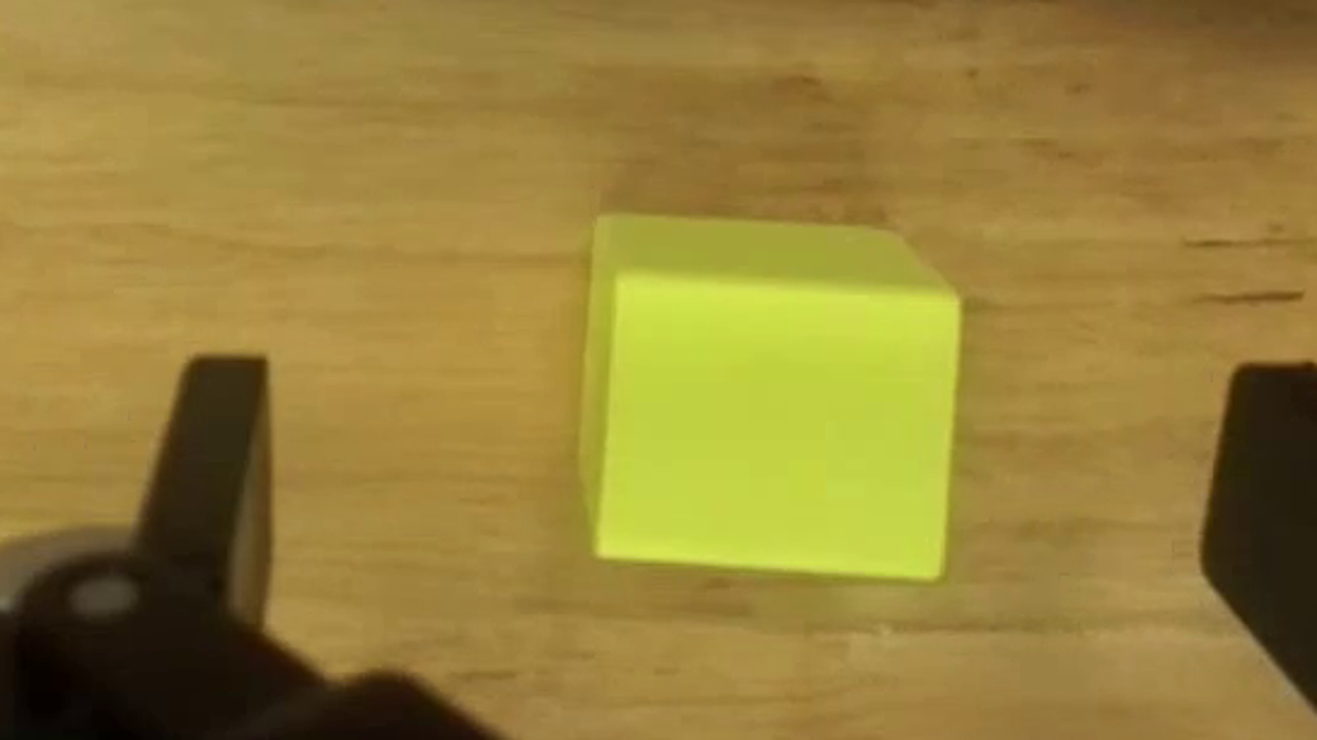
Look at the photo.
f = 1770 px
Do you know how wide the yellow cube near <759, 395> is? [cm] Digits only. 3.5
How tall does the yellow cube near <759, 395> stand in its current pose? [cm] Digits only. 3.3
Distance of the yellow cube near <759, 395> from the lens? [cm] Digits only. 17.1
